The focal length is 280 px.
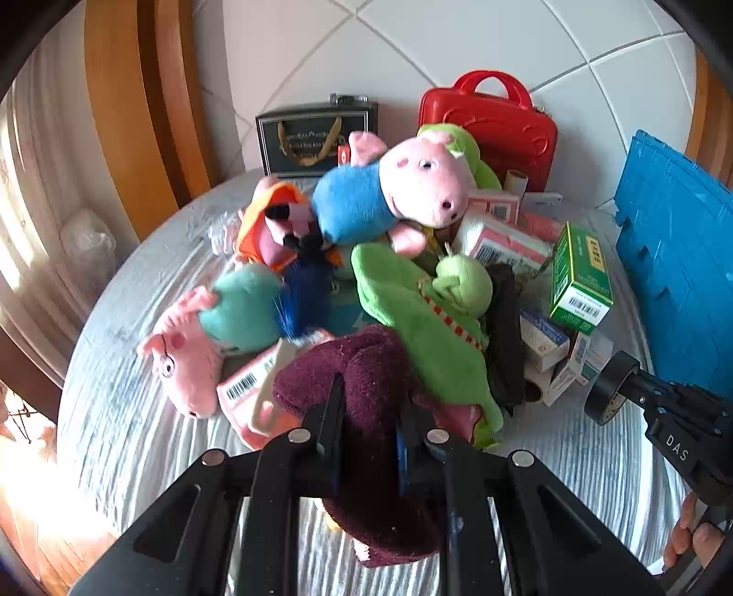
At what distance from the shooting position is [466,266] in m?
0.240

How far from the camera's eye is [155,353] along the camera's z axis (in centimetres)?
23.2

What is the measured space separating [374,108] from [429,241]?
40.2 centimetres

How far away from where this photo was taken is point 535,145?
413 millimetres

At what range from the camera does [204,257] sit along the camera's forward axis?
42.2cm

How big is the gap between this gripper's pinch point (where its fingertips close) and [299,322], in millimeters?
142

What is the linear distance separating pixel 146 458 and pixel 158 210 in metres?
0.754

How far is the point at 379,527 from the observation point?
7.0 cm

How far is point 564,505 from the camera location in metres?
0.043

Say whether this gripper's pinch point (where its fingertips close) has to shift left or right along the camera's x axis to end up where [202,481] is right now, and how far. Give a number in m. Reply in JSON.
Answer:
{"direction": "left", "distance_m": 0.041}

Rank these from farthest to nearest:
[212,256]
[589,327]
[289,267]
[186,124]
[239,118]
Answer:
[239,118]
[186,124]
[212,256]
[289,267]
[589,327]

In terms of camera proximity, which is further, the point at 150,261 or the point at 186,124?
the point at 186,124

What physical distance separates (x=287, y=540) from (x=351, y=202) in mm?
274

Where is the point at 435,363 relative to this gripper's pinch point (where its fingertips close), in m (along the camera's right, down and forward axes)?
(0.055, 0.006, 0.085)

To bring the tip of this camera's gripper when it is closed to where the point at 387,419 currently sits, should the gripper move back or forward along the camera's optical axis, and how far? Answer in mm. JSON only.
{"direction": "back", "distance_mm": 41}

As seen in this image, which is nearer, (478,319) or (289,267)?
(478,319)

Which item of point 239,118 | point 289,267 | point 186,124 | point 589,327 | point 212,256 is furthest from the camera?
point 239,118

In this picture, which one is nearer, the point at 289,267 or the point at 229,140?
the point at 289,267

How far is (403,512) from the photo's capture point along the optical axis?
73 millimetres

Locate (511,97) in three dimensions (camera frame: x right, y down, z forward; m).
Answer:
(0.310, -0.453, 0.411)

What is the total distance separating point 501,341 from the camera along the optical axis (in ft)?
0.797

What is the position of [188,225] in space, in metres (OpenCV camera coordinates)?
(-0.380, -0.183, 0.500)

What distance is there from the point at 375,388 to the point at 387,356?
1.8cm

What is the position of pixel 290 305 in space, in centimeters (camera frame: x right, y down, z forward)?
(-7.3, -0.6, 26.5)

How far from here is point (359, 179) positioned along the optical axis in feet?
0.859

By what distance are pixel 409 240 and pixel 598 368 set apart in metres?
0.268

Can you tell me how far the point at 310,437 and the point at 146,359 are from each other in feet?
1.150
